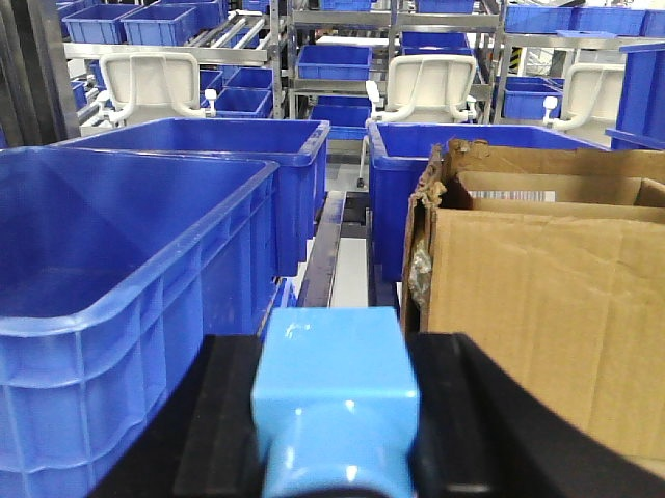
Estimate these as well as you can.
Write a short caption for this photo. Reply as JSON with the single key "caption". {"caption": "Storage containers in front of metal shelving"}
I'd like the distance from the camera to the blue tub @ <126, 218>. Give it in mm. A rough figure will do. Looks like 637 millimeters.
If I drew a straight line from the torn cardboard box @ <540, 301> to the blue tub @ <126, 218>, how long would it be? Give it in mm. A rough figure will do. About 499 millimeters apart.
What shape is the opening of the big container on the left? It is roughly rectangular with rounded corners.
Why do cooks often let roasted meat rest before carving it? Resting helps the meat keep more of its juices when it is cut.
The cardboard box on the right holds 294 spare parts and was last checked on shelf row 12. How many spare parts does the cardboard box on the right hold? 294 spare parts
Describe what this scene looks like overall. This looks like a storage or warehouse area with large blue plastic bins and a worn cardboard box on the right. Behind them are metal racks holding more blue bins, along with some white plastic items. A light blue and black part, probably the gripper, shows at the bottom.
